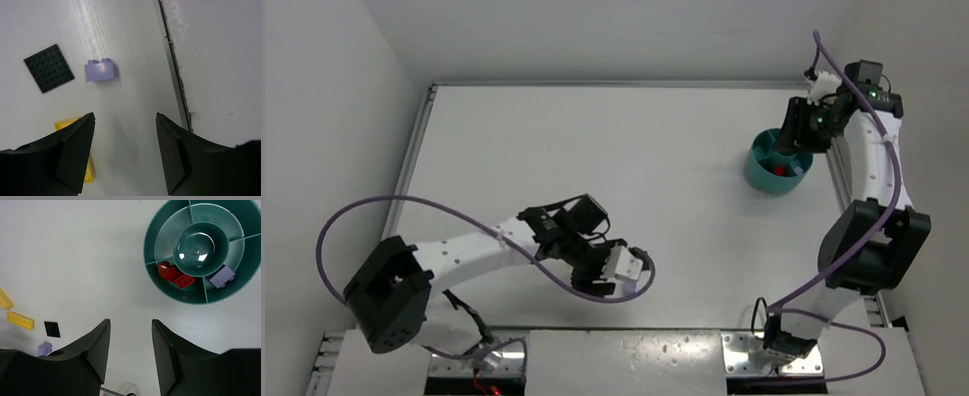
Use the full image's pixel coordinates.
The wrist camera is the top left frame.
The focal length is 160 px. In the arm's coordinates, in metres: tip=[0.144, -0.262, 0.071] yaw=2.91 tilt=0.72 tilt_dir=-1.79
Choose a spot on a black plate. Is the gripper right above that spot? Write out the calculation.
Black plate: pixel (49, 67)
Where the gripper would land: (127, 104)
Error right in the picture ≈ -0.099 m
Error up in the picture ≈ 0.049 m
Picture right, in the arm's axes = (cos(yaw), sin(yaw)) = (cos(2.91), sin(2.91)) = (-0.973, 0.230)
Picture up, in the arm's axes = (-sin(yaw), cos(yaw)) = (-0.230, -0.973)
Move = error right × picture right + error up × picture up = -0.099 × (-0.973, 0.230) + 0.049 × (-0.230, -0.973) = (0.085, -0.070) m
Goal = tip + move = (0.144, -0.262) + (0.085, -0.070) = (0.229, -0.332) m
Length of the move = √(0.085² + (-0.070)²) = 0.110 m
Lined up (within 0.02 m)? 0.110 ≥ 0.02, so no
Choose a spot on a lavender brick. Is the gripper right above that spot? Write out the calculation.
Lavender brick: pixel (100, 70)
Where the gripper would land: (127, 104)
Error right in the picture ≈ -0.028 m
Error up in the picture ≈ 0.044 m
Picture right, in the arm's axes = (cos(yaw), sin(yaw)) = (cos(2.91), sin(2.91)) = (-0.973, 0.230)
Picture up, in the arm's axes = (-sin(yaw), cos(yaw)) = (-0.230, -0.973)
Move = error right × picture right + error up × picture up = -0.028 × (-0.973, 0.230) + 0.044 × (-0.230, -0.973) = (0.017, -0.049) m
Goal = tip + move = (0.144, -0.262) + (0.017, -0.049) = (0.161, -0.311) m
Length of the move = √(0.017² + (-0.049)²) = 0.052 m
Lined up (within 0.02 m)? 0.052 ≥ 0.02, so no
